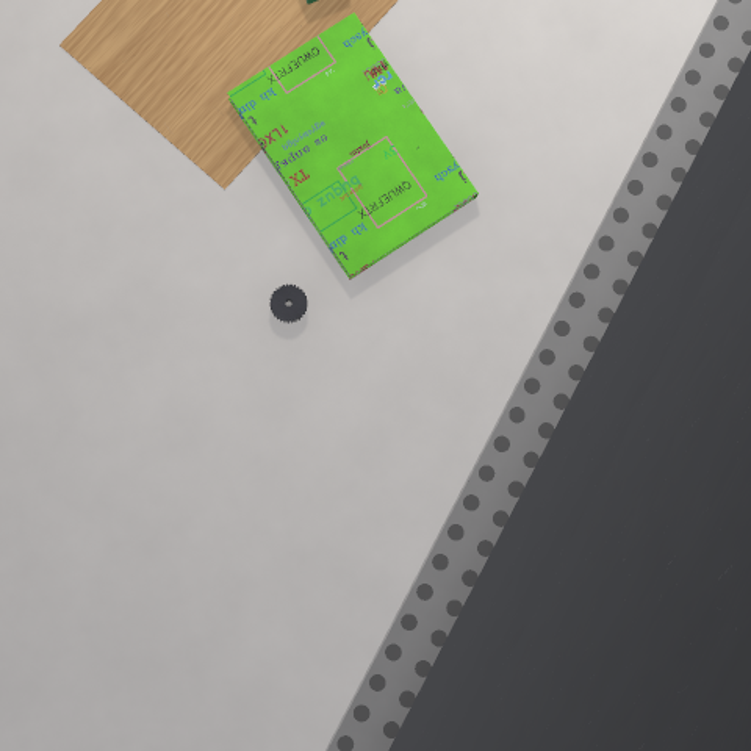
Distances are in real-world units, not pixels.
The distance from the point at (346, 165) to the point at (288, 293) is 5.2 in.
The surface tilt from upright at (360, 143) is 90 deg.
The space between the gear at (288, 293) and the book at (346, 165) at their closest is 1.7 in.
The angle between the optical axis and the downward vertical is 7 deg.
